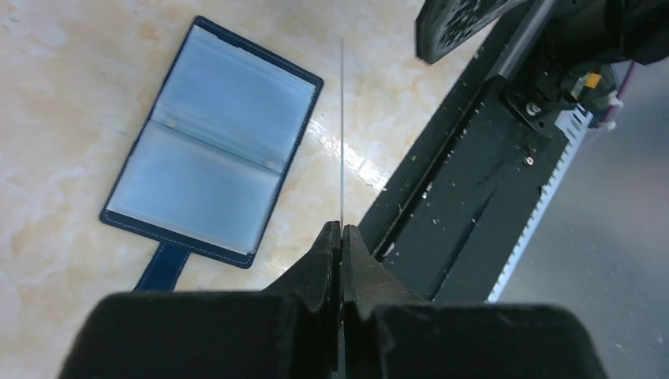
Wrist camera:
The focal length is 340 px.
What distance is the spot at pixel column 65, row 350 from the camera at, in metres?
0.216 metres
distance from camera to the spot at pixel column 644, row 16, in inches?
10.3 inches
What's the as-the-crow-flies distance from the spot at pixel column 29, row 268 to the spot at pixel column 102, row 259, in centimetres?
3.8 centimetres
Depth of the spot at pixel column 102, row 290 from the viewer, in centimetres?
22.3 centimetres
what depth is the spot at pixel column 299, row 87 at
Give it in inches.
10.2 inches
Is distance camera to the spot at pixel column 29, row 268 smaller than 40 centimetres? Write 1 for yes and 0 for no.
1
